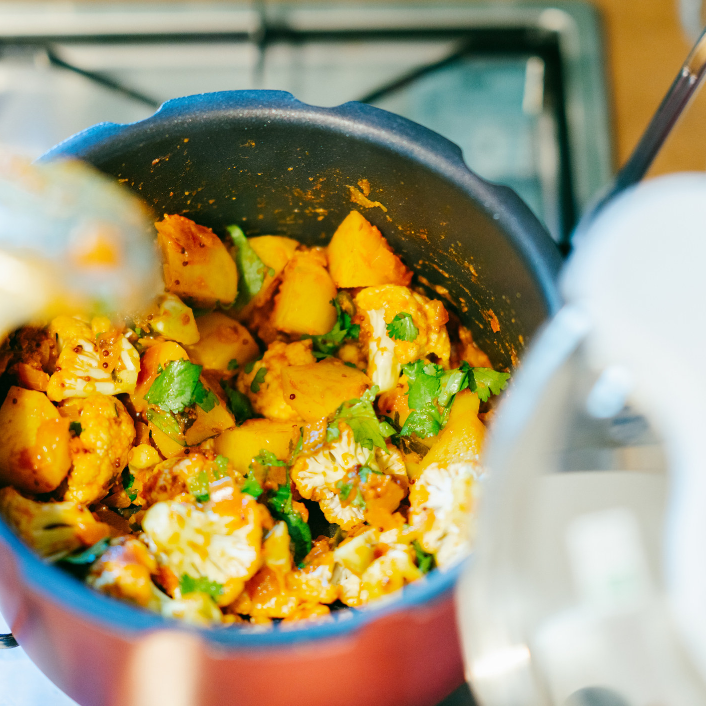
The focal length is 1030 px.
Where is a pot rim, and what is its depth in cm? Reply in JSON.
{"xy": [265, 111], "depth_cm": 37.1}
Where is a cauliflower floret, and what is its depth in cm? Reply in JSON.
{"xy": [141, 586], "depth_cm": 32.0}
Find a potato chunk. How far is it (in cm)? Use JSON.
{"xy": [27, 444], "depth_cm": 35.1}
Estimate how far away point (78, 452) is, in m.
0.362
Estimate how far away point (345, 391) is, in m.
0.393
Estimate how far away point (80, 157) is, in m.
0.353
